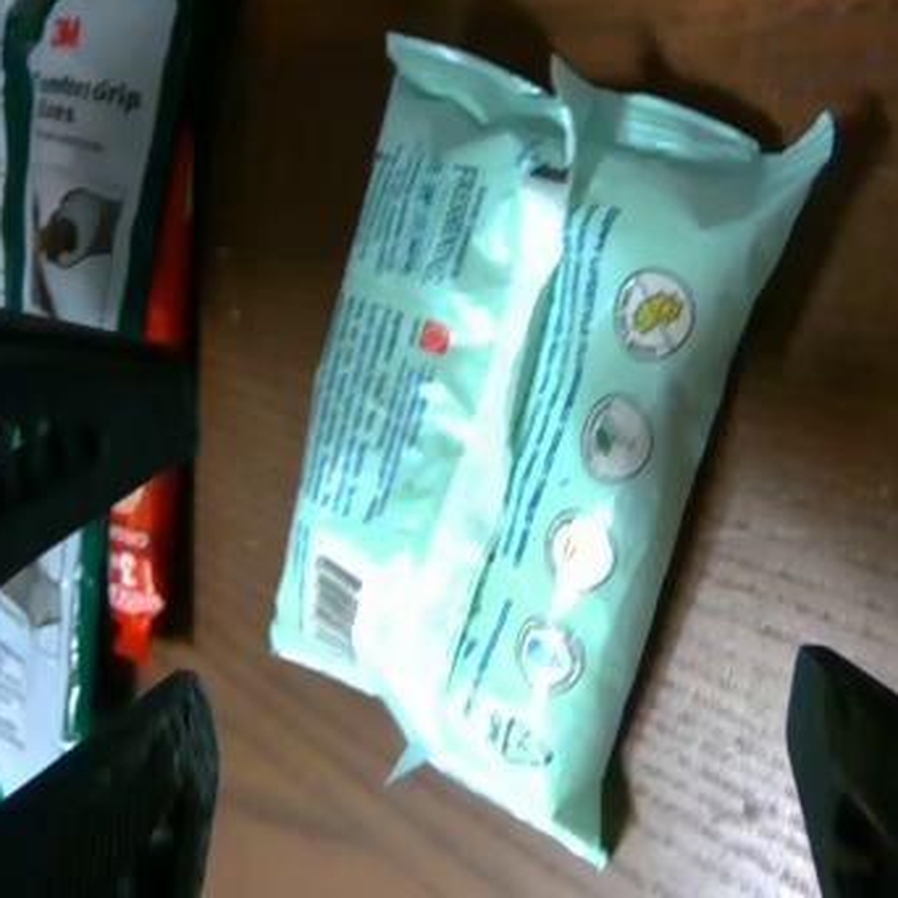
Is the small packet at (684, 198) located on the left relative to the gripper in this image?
nope
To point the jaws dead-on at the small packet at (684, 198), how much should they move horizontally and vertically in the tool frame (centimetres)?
right 2.9cm, then up 4.9cm
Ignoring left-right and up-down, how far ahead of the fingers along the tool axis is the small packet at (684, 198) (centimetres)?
5.3cm
